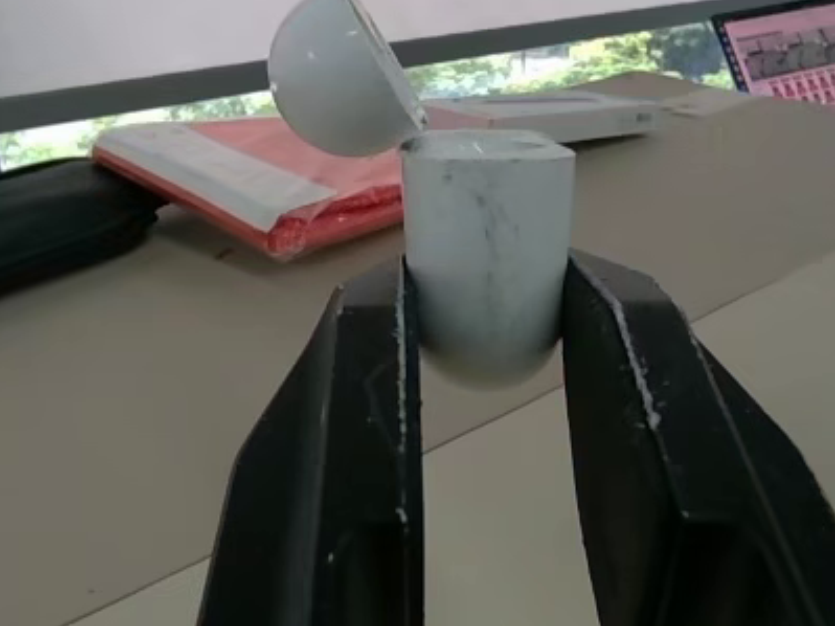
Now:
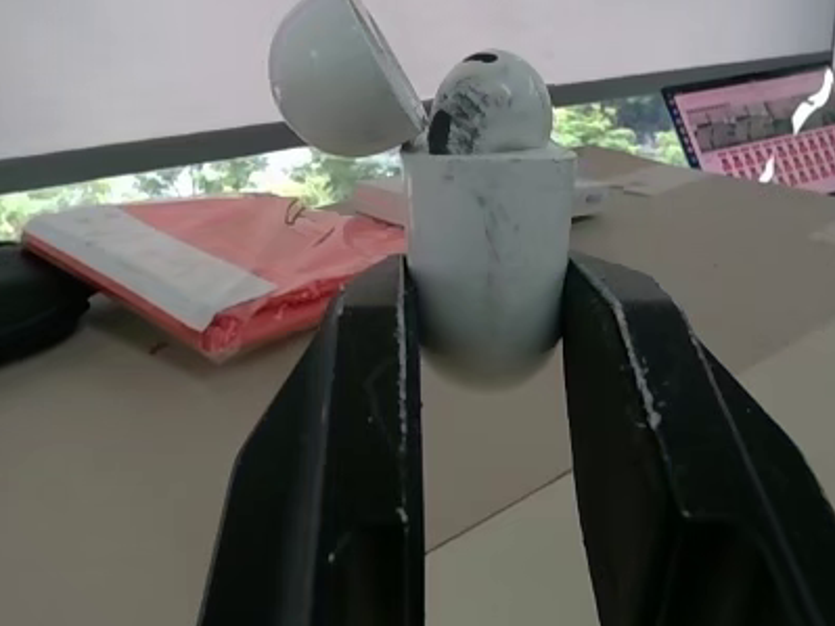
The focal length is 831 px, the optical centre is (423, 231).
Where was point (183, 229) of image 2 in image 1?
[245, 143]
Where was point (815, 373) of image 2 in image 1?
out of view
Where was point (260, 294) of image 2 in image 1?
[322, 198]
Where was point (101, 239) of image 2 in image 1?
[168, 152]
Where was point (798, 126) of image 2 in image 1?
out of view
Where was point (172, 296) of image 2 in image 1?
[238, 201]
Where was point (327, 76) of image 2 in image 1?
moved
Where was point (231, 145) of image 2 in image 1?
hidden
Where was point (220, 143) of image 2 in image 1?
hidden
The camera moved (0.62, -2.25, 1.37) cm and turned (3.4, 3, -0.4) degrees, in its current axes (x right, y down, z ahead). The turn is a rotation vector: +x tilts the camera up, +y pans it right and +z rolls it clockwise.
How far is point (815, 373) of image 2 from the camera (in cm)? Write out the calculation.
Same point in image 1: out of view, so can't triangulate
Depth ≈ 39.1 cm
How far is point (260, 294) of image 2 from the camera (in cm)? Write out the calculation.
Same point in image 1: (322, 198)
Lens distortion: small
With the camera's turn undone = (322, 198) rotated by (-3.4, -3, 0.4) degrees = (278, 246)
Parallax in y = 246 − 294 = -48 px
Pixels from centre = 246 − 231 = 15 px
Depth = (focal length × move down − pixels from centre × move ahead) ÷ parallax = (831 × (-2.25) − 15 × 1.37) ÷ (-48) = (-1869.75 − 20.55) ÷ (-48) = -1890.3 ÷ (-48) = 39.4 cm
